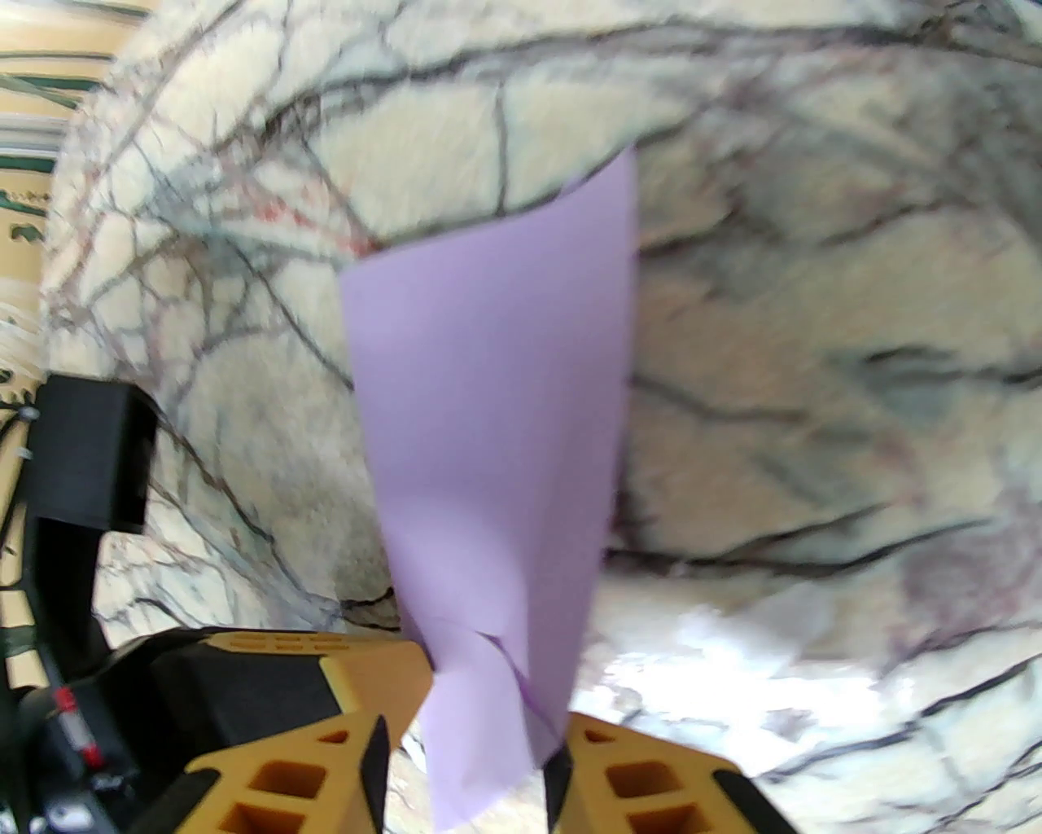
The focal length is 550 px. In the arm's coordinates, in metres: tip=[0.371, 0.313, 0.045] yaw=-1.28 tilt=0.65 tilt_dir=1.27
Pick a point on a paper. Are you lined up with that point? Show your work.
Paper: pixel (490, 340)
Spot straight below the gripper: (580, 602)
Offset right in the picture ≈ -0.026 m
Offset up in the picture ≈ 0.063 m
Picture right, in the arm's axes = (cos(yaw), sin(yaw)) = (cos(-1.28), sin(-1.28)) = (0.287, -0.958)
Picture up, in the arm's axes = (-sin(yaw), cos(yaw)) = (0.958, 0.287)
Move = offset right × picture right + offset up × picture up = -0.026 × (0.287, -0.958) + 0.063 × (0.958, 0.287) = (0.053, 0.043) m
Target = tip + move = (0.371, 0.313) + (0.053, 0.043) = (0.424, 0.356) m
Length of the move = √(0.053² + 0.043²) = 0.068 m
Lined up (within 0.02 m)? 0.068 ≥ 0.02, so no
